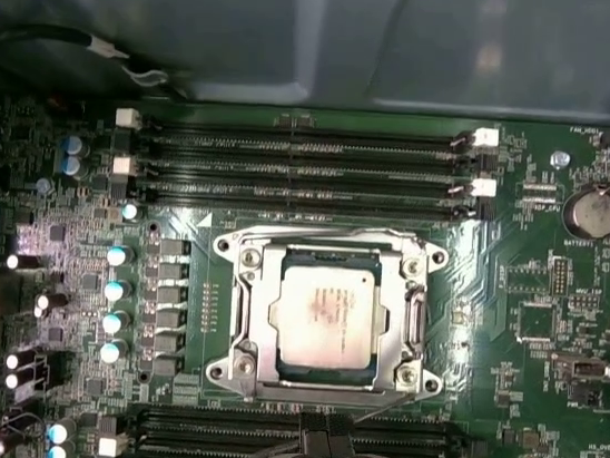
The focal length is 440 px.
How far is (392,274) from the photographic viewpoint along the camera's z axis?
0.187 meters

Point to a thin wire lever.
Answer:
(419, 318)

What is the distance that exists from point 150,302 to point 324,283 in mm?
77

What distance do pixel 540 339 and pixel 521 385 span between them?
2.2 cm

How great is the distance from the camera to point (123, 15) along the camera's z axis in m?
0.138

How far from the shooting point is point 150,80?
17.8 centimetres

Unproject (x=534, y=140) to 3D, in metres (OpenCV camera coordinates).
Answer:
(0.103, -0.039, 0.199)

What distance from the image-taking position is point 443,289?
19.4 cm

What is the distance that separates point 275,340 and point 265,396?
2.6cm

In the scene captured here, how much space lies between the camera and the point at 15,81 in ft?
0.541

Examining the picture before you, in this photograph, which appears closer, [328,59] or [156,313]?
[328,59]

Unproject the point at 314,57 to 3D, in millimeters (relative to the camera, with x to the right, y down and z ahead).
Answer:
(3, -59, 155)

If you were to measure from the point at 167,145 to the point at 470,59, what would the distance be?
124 millimetres

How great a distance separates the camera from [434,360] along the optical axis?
19.2 centimetres

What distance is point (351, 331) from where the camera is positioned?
184 mm

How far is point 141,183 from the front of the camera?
18.7 centimetres

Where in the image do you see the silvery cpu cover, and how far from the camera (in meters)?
(258, 307), 0.185 meters

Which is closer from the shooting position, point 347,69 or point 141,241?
point 347,69
